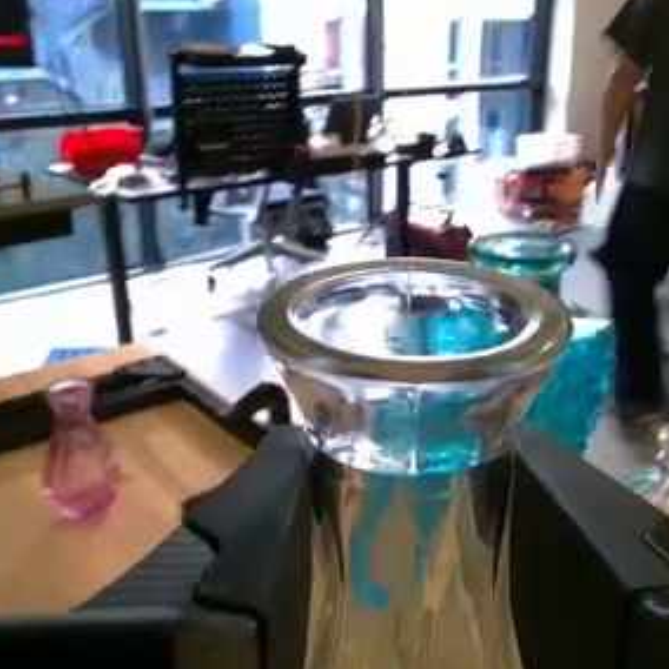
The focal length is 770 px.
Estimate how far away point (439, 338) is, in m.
0.103
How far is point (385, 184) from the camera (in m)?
3.984
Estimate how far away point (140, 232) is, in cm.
403.2
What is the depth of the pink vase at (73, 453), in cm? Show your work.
Physical size ≈ 11.1 cm
Opposite edges: (52, 387), (95, 517)
Apparent size = sqrt((95 - 52)^2 + (517 - 387)^2) = 137 px
Distance = focal length * physical size / apparent size = 770 * 11.1 / 137 = 62.4 cm
